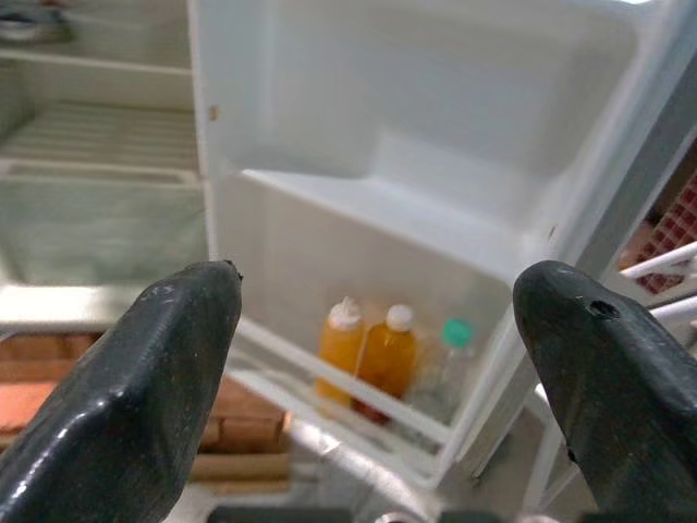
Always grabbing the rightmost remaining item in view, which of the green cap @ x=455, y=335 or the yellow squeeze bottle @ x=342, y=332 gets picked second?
The yellow squeeze bottle.
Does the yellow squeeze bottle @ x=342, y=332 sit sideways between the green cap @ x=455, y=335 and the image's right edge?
No.
